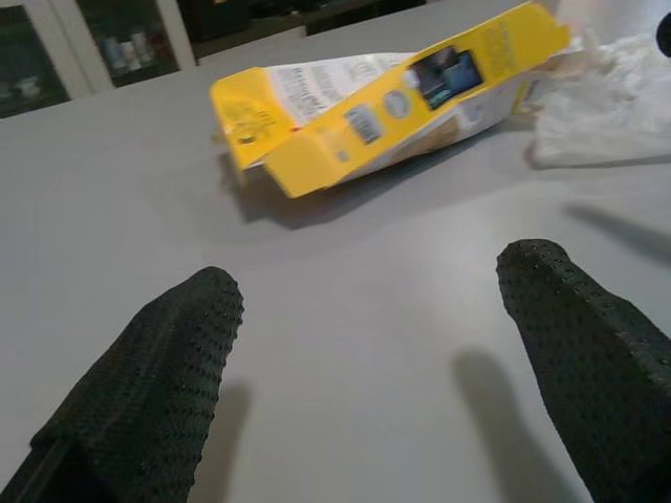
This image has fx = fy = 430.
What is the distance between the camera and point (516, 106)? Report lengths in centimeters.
Roughly 25.3 centimeters
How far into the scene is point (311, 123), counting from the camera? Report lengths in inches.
Roughly 7.8 inches
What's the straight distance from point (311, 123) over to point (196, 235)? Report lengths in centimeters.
Roughly 8.0 centimeters
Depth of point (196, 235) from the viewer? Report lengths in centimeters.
Roughly 21.5 centimeters
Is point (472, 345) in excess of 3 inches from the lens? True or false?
True
